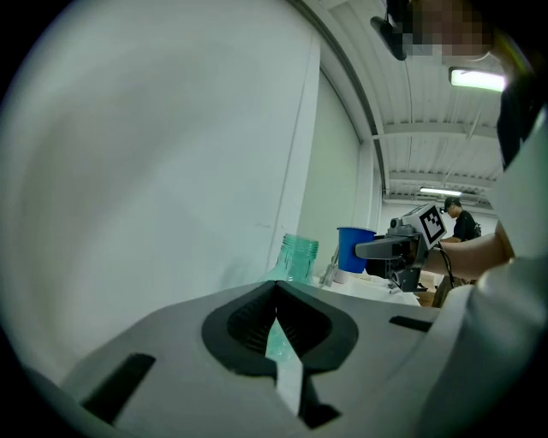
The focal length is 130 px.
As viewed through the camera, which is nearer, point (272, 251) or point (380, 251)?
point (380, 251)

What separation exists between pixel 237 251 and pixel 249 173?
0.172 metres

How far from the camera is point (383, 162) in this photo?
84.85 inches

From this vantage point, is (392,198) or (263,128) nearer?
(263,128)

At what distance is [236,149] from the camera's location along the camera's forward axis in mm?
239

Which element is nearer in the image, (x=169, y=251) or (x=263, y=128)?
(x=169, y=251)

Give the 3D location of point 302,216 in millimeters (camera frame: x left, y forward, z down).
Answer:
(-152, 686, -8)

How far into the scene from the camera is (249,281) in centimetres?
29.6

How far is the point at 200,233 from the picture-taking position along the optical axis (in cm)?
21.2

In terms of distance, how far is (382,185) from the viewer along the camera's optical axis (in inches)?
124.79

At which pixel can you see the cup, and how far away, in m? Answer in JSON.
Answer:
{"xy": [350, 251], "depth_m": 0.194}

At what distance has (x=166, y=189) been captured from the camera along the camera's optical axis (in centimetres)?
16.6

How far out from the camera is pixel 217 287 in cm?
24.0

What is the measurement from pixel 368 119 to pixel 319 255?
6.817 ft

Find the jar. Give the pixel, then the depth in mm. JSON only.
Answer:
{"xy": [295, 257], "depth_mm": 205}

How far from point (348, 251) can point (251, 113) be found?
1.152 ft

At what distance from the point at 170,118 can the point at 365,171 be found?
7.227 feet

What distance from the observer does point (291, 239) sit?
0.699 ft

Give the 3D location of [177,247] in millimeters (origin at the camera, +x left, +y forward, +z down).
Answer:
(163, 185, 49)
